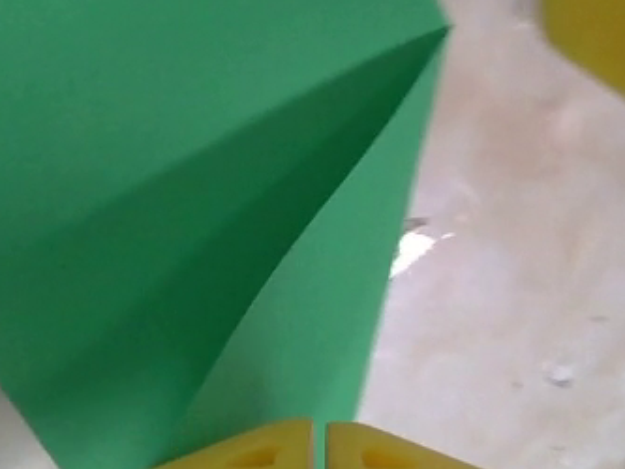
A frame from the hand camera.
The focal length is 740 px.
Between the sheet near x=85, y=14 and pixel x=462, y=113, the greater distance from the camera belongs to pixel x=462, y=113.
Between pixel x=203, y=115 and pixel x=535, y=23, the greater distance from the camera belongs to pixel x=535, y=23.
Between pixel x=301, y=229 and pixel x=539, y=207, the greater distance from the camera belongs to pixel x=539, y=207.
